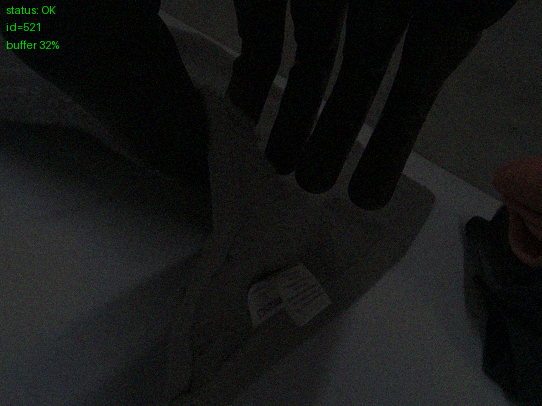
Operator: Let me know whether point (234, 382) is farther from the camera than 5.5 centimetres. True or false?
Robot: true
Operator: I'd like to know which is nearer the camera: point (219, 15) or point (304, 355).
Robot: point (304, 355)
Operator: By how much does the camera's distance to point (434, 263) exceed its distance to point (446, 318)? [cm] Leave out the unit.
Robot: 5.5
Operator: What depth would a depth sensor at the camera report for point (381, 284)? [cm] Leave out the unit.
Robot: 22.3
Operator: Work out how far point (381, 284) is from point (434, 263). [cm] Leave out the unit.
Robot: 8.0
